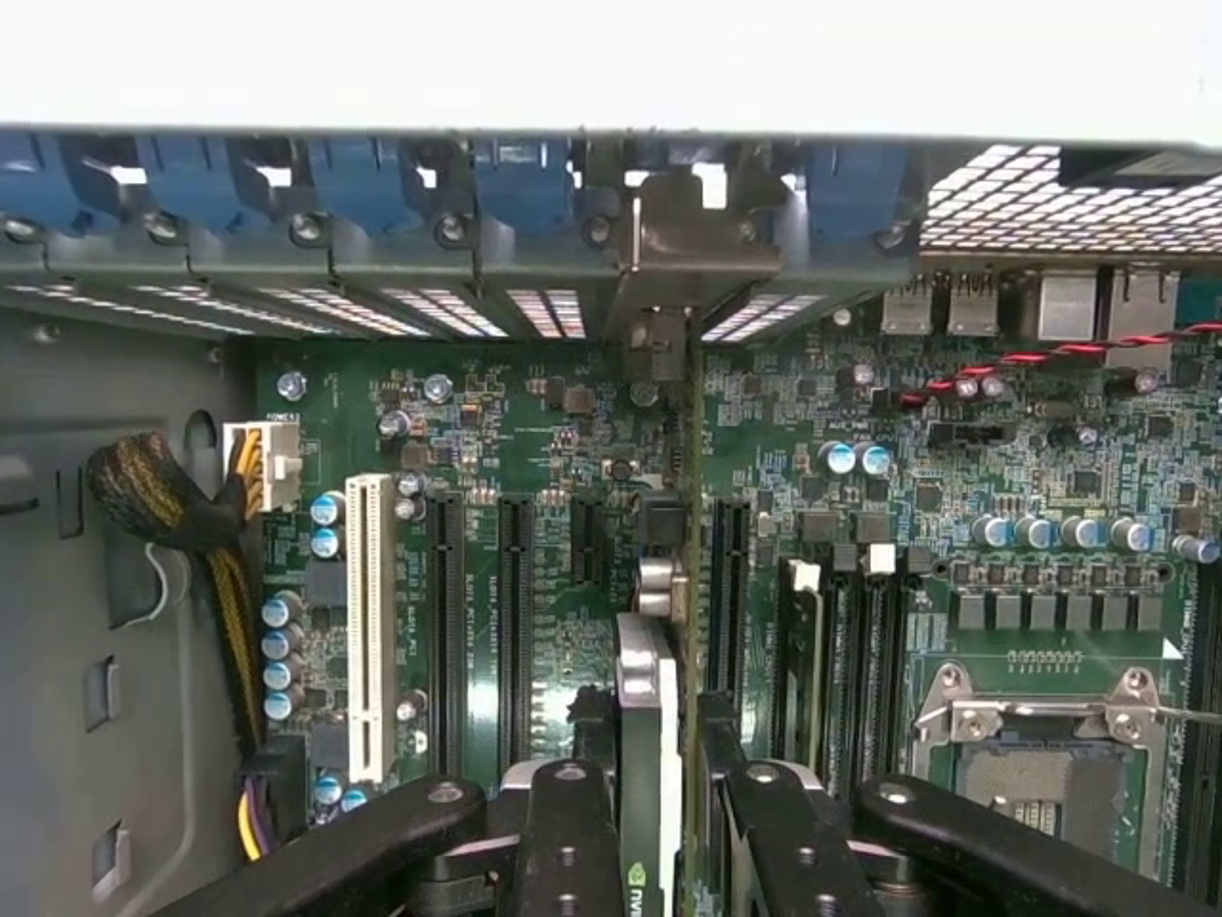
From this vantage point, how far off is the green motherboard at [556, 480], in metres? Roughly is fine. 0.22 m
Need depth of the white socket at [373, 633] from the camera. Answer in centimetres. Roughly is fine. 21 cm
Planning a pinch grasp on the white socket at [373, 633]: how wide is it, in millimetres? 13 mm
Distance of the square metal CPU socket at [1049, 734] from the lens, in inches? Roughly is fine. 9 in
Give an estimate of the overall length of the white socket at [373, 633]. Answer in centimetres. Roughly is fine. 9 cm
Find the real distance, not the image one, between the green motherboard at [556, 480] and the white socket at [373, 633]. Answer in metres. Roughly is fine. 0.07 m
